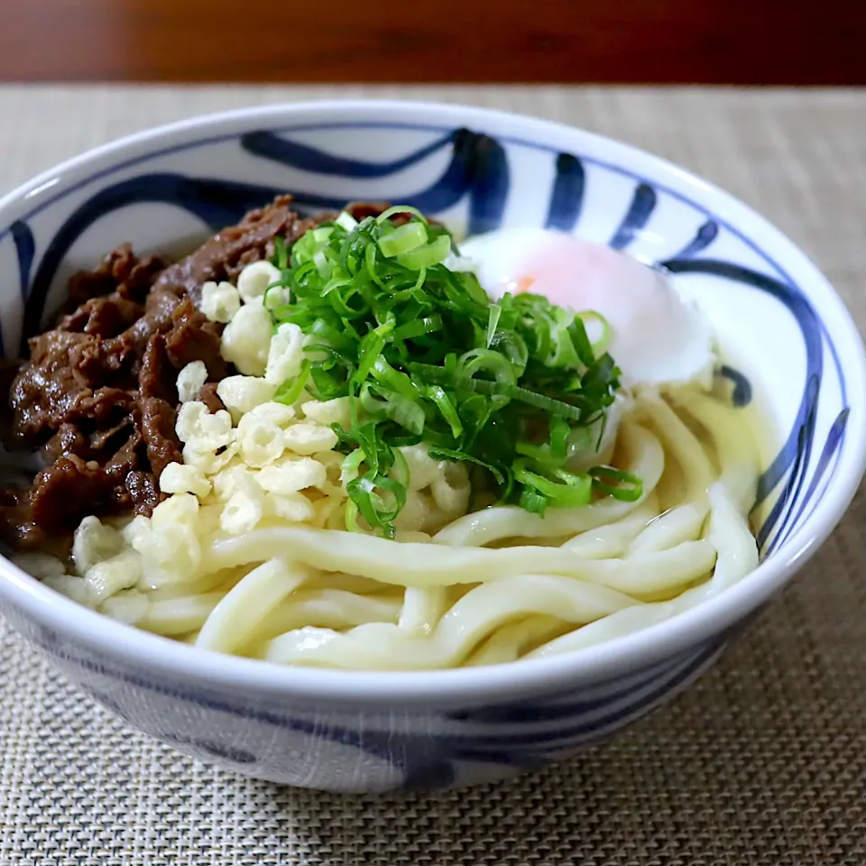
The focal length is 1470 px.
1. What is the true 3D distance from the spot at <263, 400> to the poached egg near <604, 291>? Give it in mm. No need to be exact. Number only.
86
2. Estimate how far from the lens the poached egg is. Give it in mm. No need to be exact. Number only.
326
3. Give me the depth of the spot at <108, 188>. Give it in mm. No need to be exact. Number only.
326
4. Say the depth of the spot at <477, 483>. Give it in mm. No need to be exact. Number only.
289
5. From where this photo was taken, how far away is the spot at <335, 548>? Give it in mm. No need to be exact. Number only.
267
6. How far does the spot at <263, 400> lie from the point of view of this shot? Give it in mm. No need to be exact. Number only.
283
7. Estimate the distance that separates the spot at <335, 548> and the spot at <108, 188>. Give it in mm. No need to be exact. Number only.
110
